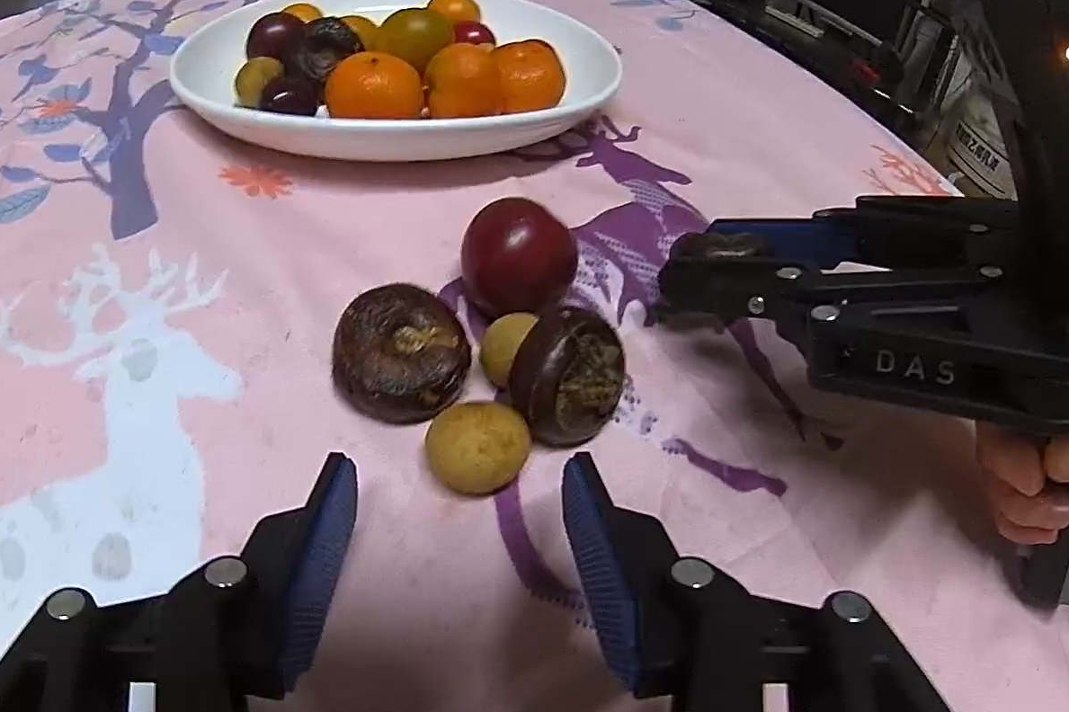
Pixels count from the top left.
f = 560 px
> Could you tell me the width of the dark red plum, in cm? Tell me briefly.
The dark red plum is roughly 3.7 cm across.
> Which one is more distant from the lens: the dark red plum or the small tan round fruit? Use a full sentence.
Between the small tan round fruit and the dark red plum, the one that lies farther from the camera is the dark red plum.
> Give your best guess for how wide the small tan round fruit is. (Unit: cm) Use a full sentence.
Edge to edge, the small tan round fruit spans 2.8 cm.
